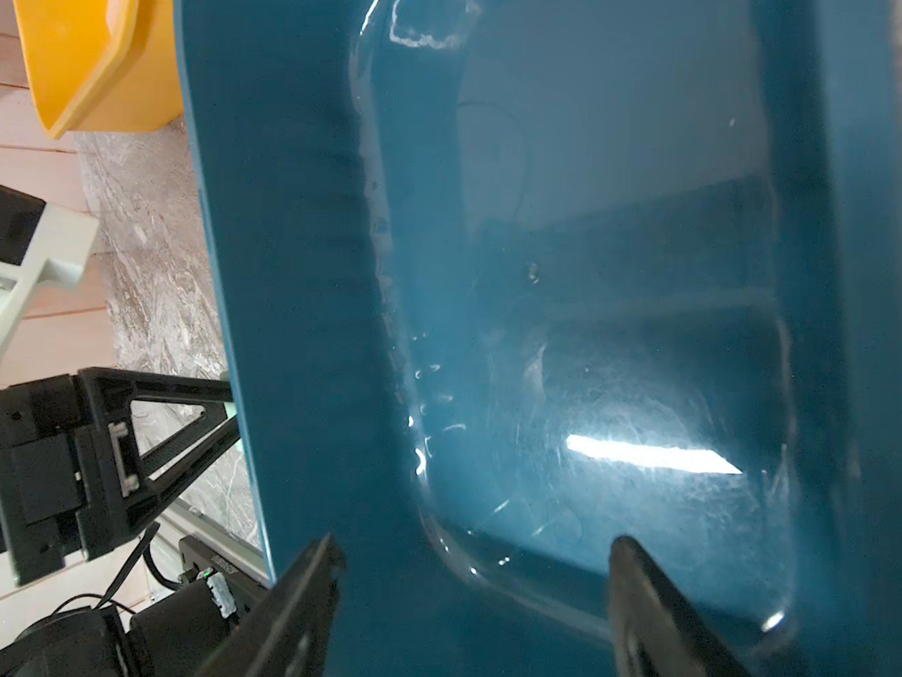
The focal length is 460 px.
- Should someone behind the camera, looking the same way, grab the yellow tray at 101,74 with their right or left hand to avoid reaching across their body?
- left
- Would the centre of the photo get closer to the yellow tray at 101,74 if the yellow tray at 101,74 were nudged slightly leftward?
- no
